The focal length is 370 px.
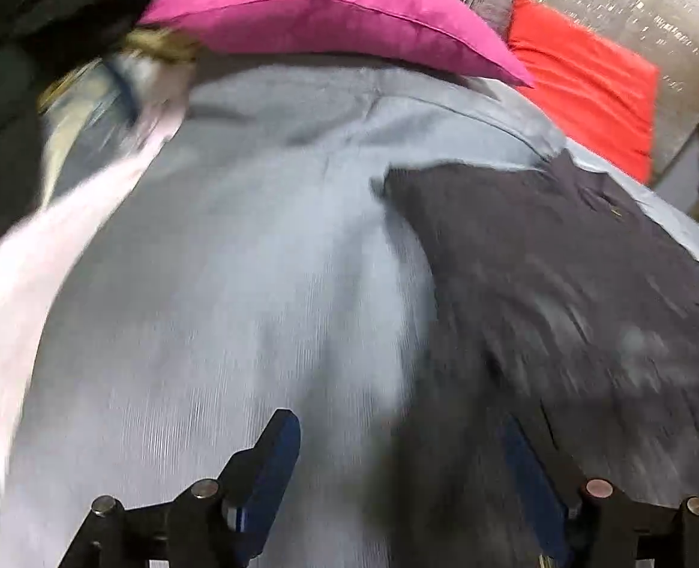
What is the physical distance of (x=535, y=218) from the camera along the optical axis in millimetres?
270

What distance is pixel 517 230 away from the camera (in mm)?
255

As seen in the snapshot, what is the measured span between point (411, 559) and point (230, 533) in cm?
10.4

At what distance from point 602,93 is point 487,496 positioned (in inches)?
31.61

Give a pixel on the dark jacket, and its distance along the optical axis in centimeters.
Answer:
[593,292], 20.7 centimeters

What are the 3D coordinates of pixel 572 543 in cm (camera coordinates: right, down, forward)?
(4.5, 5.4, 5.2)

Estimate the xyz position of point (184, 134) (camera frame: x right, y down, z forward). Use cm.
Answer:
(-17.8, -16.1, 34.3)

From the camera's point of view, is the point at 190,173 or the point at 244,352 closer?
the point at 244,352

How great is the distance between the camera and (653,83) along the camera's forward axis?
22.22 inches

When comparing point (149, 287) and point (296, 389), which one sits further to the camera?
point (149, 287)

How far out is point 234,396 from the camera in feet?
0.567

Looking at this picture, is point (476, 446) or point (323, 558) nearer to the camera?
point (323, 558)

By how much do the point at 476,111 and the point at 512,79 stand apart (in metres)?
0.061

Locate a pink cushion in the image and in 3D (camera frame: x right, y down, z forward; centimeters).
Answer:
(329,11), at (-2.6, -23.3, 25.2)

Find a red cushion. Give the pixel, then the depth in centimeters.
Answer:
[587,71], 56.1 centimeters

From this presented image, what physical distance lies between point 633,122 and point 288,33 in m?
0.734

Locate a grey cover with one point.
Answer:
(233, 281)

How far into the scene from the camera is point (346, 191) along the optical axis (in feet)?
0.965

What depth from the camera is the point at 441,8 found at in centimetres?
28.7

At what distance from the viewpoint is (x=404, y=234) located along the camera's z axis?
0.277 meters

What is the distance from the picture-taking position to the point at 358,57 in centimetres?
35.5
